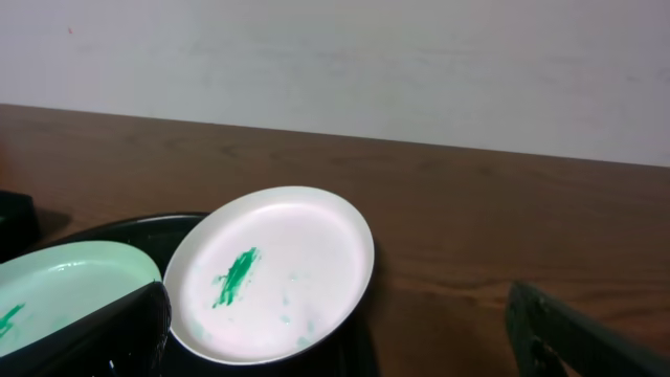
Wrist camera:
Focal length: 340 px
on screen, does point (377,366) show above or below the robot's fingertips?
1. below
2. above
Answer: 1
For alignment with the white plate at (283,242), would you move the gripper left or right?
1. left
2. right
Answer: 1
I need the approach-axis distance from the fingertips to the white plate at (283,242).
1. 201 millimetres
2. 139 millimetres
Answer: 1
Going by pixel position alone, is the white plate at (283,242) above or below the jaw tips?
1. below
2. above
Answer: 2
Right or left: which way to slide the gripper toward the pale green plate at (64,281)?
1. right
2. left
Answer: 2
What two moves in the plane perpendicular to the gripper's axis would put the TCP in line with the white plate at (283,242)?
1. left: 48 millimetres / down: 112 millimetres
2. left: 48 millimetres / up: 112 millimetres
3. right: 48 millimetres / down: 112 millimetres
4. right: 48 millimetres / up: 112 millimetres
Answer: 1
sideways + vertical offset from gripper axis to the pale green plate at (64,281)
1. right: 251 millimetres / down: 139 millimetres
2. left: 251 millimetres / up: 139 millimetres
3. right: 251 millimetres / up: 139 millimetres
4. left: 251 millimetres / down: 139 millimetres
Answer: 4
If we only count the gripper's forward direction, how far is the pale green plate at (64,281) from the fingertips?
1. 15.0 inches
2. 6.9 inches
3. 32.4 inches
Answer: 2
